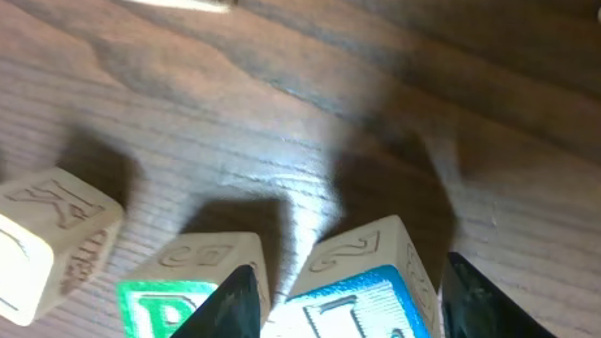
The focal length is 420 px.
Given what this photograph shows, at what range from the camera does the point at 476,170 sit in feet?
0.375

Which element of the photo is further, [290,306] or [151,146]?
[151,146]

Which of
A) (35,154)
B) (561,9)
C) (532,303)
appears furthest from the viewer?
(35,154)

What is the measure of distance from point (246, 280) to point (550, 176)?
84 mm

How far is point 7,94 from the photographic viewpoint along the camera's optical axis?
14.7 cm

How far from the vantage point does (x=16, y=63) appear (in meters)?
0.143

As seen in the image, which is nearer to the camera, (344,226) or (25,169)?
(344,226)

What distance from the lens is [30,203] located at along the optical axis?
12.9 centimetres

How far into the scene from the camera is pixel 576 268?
0.373 feet

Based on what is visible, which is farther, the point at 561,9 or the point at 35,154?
the point at 35,154

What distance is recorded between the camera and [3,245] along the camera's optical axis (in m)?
0.123

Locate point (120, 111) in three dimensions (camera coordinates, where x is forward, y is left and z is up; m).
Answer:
(0.138, 0.057, 0.019)

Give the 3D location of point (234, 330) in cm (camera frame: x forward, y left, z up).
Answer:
(8.0, 1.2, -2.9)

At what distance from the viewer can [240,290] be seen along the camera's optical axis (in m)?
0.084

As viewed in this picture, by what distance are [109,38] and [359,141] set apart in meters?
0.083

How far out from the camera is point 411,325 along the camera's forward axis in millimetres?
98

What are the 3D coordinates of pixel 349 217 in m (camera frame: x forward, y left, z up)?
(0.127, -0.015, -0.015)

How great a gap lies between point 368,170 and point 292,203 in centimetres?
2.6

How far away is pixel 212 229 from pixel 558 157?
10.5cm

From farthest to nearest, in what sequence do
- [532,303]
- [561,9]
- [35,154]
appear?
[35,154], [532,303], [561,9]

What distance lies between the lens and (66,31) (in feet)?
0.445

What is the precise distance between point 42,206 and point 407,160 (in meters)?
0.107

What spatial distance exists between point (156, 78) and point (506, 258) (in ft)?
0.384
